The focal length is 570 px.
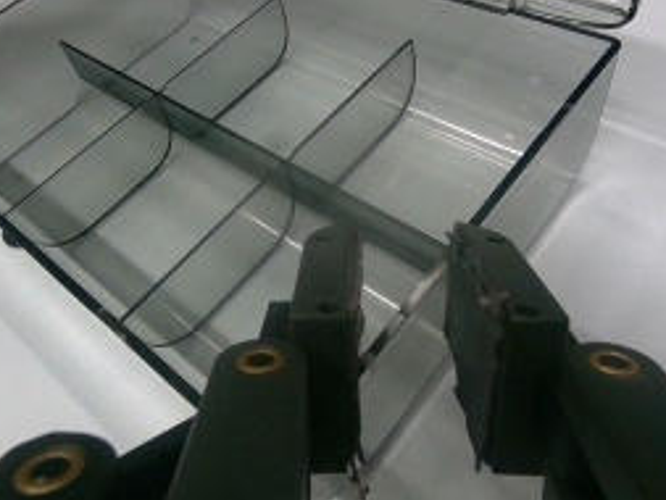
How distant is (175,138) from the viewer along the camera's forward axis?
0.649 feet

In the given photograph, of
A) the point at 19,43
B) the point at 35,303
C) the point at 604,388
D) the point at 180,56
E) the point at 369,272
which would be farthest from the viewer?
the point at 180,56

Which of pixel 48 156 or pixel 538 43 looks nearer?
pixel 538 43

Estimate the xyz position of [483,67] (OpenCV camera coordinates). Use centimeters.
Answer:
(4.4, -5.4, 16.6)

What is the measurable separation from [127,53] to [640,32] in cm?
19.8

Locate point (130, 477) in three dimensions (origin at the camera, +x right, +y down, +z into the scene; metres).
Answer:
(-0.022, 0.025, 0.062)

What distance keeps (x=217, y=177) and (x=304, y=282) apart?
11.6cm

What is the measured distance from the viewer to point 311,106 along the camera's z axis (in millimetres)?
205

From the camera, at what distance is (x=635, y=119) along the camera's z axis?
0.578ft

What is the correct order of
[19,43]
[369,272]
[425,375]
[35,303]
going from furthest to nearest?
[19,43] > [35,303] > [369,272] > [425,375]

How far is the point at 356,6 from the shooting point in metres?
0.18

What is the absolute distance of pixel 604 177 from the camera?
0.17m

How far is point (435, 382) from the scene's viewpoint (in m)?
0.14

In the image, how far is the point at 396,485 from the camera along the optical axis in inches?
5.08

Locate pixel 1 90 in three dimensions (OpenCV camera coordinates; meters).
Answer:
(-0.119, -0.057, 0.207)

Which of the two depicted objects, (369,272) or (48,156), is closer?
(369,272)

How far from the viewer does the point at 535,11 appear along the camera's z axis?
0.14 metres

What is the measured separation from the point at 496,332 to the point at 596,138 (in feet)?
0.42

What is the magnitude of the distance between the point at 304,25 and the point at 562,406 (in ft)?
0.58

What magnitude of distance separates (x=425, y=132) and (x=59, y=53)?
0.14 meters

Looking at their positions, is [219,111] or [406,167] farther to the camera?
[219,111]

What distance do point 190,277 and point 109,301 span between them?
0.126 feet

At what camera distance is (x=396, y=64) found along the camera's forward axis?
175 millimetres
